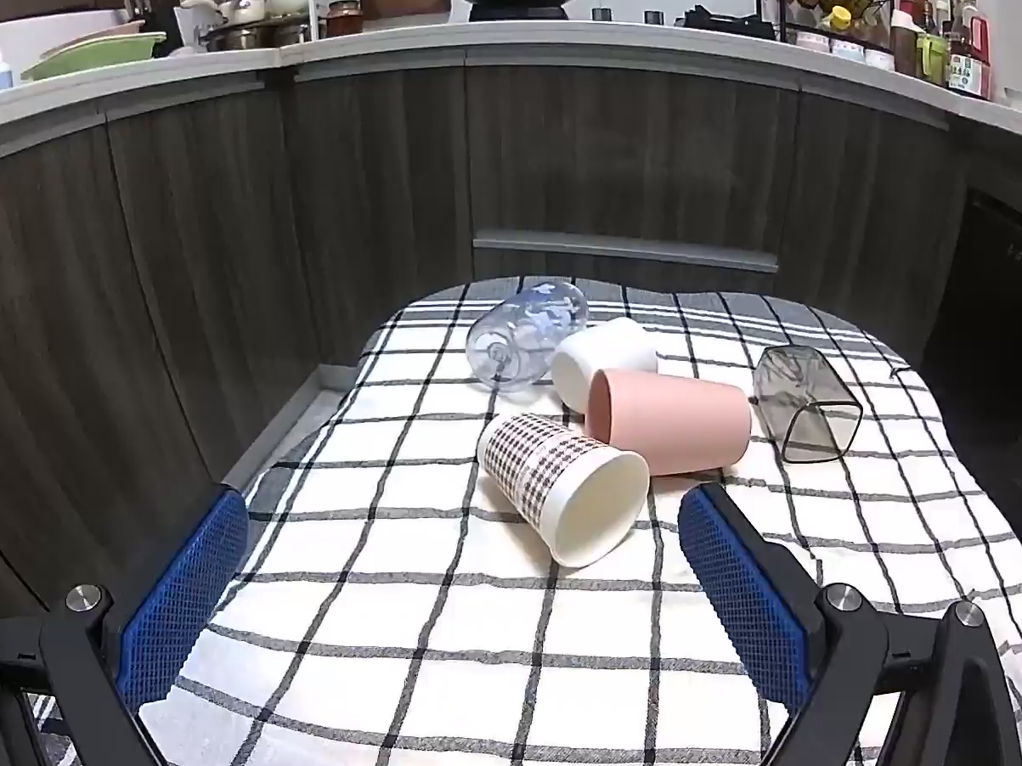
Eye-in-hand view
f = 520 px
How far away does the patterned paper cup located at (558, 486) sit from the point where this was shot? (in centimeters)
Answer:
I'd estimate 25.5 cm.
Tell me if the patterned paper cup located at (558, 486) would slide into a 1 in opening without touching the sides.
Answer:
No.
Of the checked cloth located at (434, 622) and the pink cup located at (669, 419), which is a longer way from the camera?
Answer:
Looks like the pink cup.
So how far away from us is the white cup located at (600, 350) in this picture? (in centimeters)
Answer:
Roughly 37.4 cm from the viewpoint.
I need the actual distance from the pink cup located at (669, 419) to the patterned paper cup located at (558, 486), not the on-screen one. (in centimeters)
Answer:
Estimated: 9.0 cm.
